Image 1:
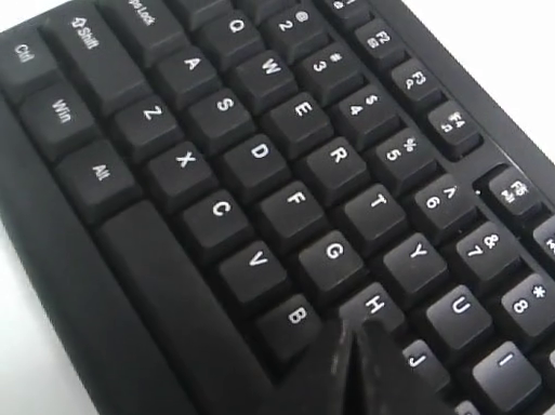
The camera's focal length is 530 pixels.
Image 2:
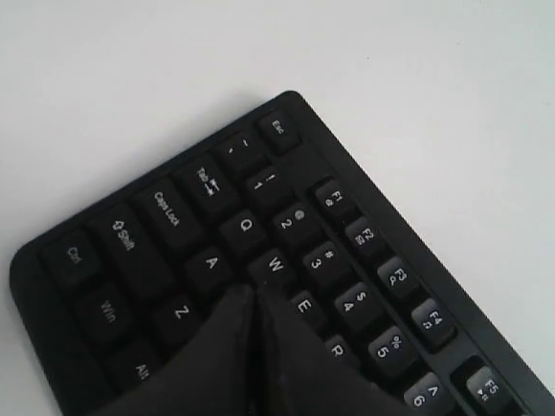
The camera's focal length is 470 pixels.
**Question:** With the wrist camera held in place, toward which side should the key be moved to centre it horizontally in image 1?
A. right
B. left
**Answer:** A

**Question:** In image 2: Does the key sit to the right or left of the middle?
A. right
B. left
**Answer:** A

